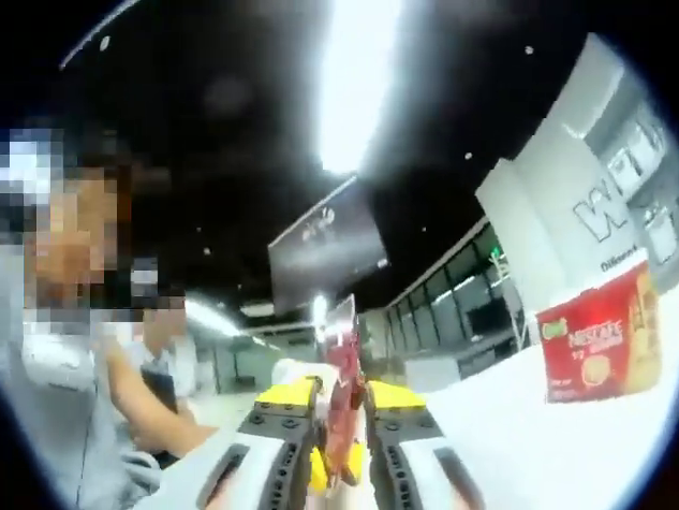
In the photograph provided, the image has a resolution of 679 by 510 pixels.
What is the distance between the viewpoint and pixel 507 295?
5.891 feet

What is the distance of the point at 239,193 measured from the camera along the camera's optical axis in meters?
2.13

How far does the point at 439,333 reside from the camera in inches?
169.59

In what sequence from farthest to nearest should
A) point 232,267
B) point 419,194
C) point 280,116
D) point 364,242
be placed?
point 232,267, point 419,194, point 280,116, point 364,242

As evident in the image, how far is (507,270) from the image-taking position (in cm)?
197.5

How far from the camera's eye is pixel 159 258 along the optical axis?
2.58 m

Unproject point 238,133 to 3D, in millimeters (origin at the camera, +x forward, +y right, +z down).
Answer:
(1563, -827, -1027)

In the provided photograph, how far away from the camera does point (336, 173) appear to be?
2159 mm

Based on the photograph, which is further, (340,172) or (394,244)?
(394,244)

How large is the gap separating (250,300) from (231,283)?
76.2 cm

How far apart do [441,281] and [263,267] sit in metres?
3.43

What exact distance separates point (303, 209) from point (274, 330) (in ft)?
10.89

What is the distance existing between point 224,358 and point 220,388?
71.6 centimetres

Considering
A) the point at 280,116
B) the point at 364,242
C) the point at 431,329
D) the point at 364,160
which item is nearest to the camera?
the point at 364,242

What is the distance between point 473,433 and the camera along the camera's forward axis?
236 mm

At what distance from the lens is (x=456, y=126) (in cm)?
173.6

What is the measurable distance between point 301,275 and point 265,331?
14.536 ft

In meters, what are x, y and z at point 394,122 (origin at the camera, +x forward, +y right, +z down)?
(1.720, 0.472, -1.174)

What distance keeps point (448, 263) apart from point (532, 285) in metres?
2.38

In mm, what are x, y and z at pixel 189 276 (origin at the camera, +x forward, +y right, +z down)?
(3119, -2452, 295)

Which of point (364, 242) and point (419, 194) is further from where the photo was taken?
point (419, 194)

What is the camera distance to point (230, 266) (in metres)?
3.16
